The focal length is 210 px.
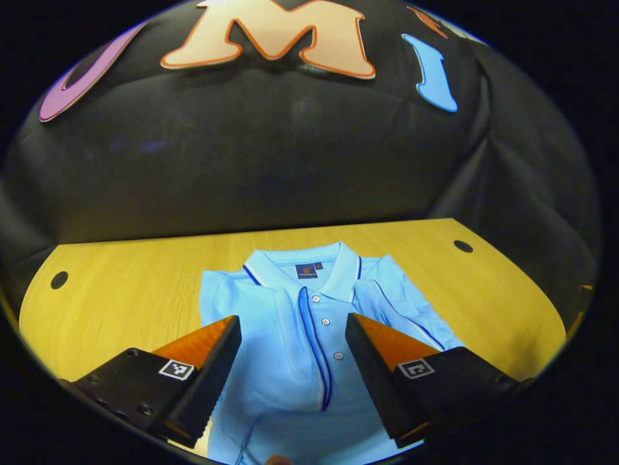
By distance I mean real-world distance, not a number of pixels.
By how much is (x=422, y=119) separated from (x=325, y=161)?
24.4 centimetres

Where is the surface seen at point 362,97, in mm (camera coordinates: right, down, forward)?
(91, -248, 262)

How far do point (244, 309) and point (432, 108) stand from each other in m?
0.52

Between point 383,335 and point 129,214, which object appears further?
point 129,214

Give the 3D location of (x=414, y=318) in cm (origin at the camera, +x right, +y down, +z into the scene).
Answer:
(11.6, 10.3, 18.4)

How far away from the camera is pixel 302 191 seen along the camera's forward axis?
13.29 inches

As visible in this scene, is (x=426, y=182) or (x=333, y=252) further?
(x=426, y=182)

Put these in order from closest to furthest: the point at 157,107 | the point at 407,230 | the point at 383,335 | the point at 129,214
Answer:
the point at 383,335, the point at 157,107, the point at 129,214, the point at 407,230

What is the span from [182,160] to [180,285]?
0.20 metres

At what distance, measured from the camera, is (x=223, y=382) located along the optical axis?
0.08 m

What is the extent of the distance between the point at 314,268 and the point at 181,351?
0.708ft

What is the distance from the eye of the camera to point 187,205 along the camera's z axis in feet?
0.94

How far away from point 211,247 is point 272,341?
0.20m

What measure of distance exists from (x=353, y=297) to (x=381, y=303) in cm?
3.4

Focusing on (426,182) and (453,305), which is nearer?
(453,305)

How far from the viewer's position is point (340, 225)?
0.41 m

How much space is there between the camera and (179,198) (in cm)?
27.4

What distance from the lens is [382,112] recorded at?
285 millimetres

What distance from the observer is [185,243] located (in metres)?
0.29

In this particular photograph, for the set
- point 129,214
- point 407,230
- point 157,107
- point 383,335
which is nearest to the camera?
point 383,335

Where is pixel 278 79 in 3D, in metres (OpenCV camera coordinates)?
(-0.039, -0.247, 0.214)

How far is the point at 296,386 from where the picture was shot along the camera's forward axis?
0.390 feet

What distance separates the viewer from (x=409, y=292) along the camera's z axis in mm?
219
